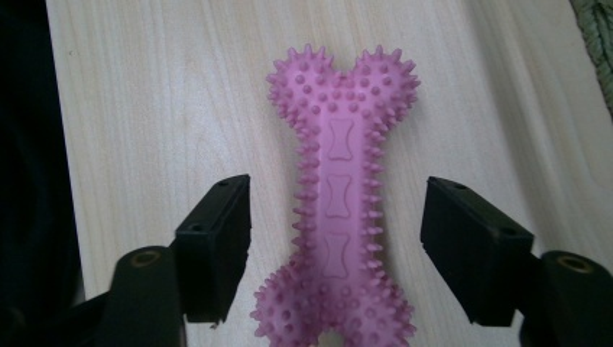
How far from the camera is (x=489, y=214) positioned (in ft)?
0.239

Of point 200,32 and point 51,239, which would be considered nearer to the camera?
point 200,32

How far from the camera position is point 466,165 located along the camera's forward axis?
136 millimetres

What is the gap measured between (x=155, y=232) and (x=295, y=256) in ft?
0.235

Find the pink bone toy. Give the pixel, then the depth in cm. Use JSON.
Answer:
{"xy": [340, 193], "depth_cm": 11.3}

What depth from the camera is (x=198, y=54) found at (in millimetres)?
152

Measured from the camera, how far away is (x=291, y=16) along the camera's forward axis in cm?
15.0

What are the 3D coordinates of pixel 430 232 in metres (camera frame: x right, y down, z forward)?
(0.037, 0.018, 0.093)

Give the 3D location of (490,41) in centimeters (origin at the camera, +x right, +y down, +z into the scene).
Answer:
(8.3, -6.0, 14.1)

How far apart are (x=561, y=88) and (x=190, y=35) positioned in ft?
0.563

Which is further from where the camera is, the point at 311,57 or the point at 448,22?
the point at 448,22

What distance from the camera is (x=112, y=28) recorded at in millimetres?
157

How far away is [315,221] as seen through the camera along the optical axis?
0.370 ft

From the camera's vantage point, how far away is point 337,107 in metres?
0.117

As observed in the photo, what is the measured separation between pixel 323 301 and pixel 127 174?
0.108 m

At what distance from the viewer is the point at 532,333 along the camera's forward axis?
0.062 m

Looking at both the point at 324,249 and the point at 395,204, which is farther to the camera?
the point at 395,204

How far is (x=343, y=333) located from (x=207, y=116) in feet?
0.357
